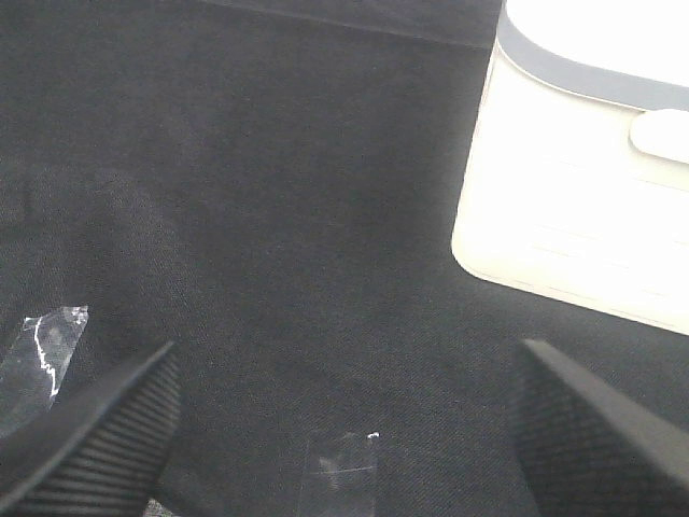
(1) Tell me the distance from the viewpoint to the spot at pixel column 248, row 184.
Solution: I'd estimate 490 millimeters.
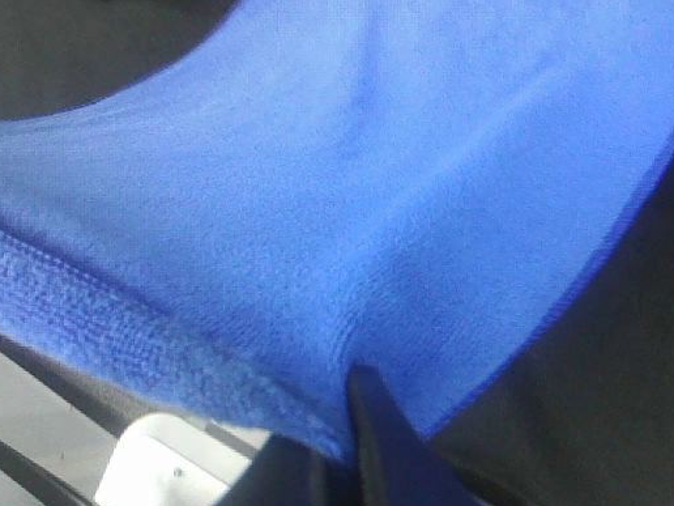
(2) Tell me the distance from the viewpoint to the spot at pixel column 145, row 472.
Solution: I'd estimate 729 millimeters.
